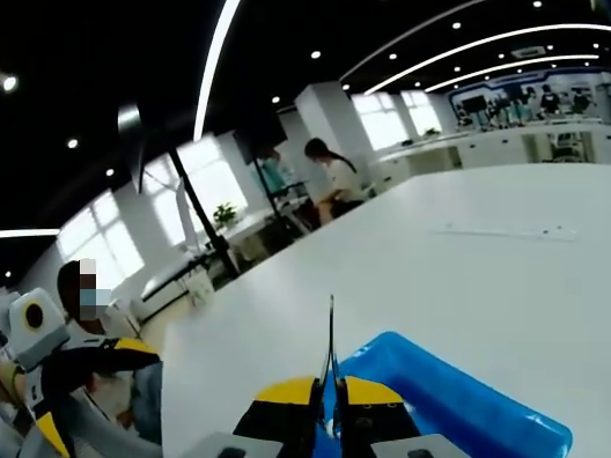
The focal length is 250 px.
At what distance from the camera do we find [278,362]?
273mm

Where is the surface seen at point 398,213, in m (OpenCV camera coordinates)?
(0.254, -0.047, 0.638)

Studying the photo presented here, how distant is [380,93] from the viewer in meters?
5.02

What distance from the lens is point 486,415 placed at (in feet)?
0.27

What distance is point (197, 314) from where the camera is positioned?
1.849 ft

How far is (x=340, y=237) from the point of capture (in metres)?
0.65

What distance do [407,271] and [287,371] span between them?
9.00 inches

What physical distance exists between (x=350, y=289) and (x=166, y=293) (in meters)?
4.13

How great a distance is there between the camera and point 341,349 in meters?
0.25

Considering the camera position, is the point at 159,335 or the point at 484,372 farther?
the point at 159,335

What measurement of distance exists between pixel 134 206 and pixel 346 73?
4.25 metres

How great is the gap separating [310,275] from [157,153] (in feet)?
14.02

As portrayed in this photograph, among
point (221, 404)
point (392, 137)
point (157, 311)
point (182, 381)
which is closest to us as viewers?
point (221, 404)

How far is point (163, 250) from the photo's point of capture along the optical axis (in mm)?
3591

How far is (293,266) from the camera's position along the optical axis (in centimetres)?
59.2

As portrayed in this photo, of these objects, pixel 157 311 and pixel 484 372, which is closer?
pixel 484 372

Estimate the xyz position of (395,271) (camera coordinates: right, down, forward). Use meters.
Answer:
(0.141, 0.065, 0.364)

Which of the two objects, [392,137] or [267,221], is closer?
[267,221]

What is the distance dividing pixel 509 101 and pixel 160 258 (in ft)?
23.15

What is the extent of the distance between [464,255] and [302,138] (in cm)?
458.9

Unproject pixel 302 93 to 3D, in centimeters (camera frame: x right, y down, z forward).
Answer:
(-9.6, -235.9, 376.9)

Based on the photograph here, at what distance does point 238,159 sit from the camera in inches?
164.06

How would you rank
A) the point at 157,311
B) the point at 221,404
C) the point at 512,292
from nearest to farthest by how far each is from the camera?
the point at 512,292, the point at 221,404, the point at 157,311
